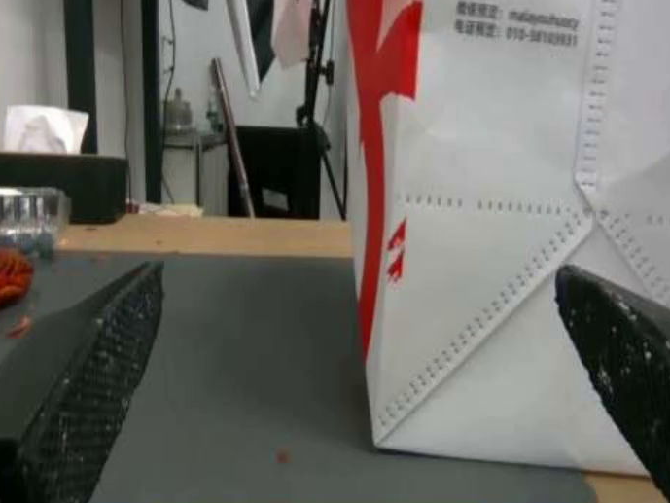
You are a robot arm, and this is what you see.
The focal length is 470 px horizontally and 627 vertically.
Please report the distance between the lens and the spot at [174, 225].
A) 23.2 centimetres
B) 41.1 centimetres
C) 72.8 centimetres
C)

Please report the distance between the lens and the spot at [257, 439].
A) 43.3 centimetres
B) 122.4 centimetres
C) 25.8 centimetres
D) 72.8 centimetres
C)

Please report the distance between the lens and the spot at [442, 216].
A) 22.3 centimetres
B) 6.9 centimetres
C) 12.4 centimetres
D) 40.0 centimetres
A)

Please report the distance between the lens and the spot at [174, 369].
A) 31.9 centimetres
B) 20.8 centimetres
A)

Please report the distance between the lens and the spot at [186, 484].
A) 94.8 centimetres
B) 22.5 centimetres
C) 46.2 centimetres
B)

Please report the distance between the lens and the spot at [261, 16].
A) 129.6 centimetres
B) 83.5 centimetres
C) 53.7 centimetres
A)

